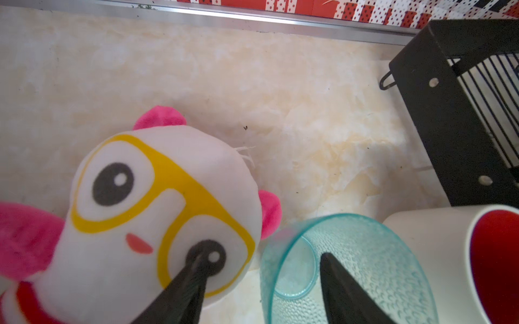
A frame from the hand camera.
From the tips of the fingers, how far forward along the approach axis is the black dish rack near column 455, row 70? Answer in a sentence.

Looking down the gripper's axis, the fingertips are behind the black dish rack near column 455, row 70 by 5.0in.

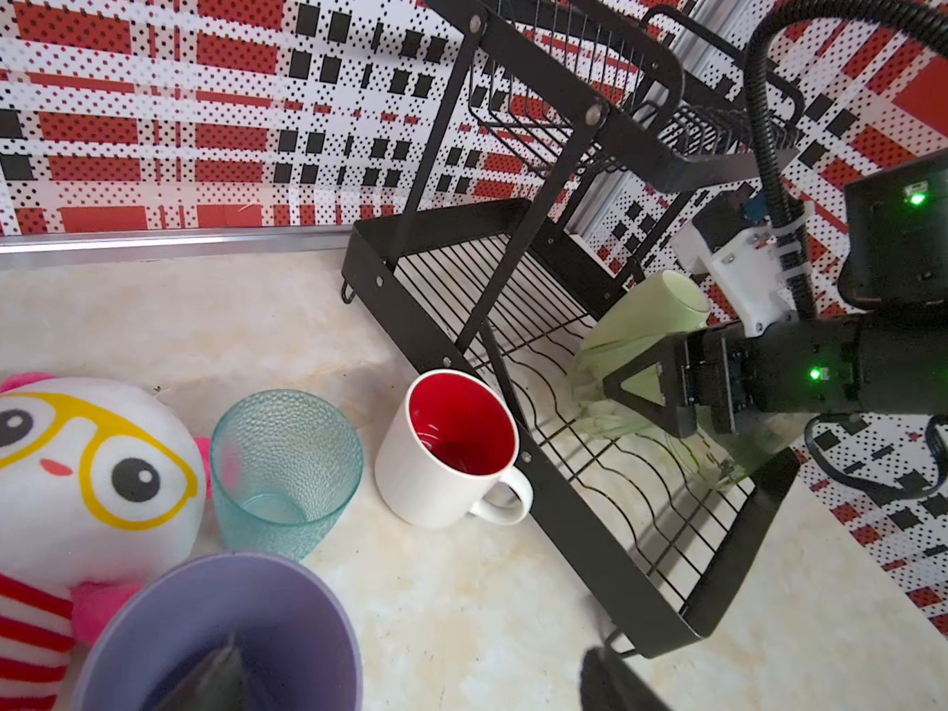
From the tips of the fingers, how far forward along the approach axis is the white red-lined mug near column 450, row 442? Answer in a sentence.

Looking down the gripper's axis, the fingertips are behind the white red-lined mug near column 450, row 442 by 10.5in.

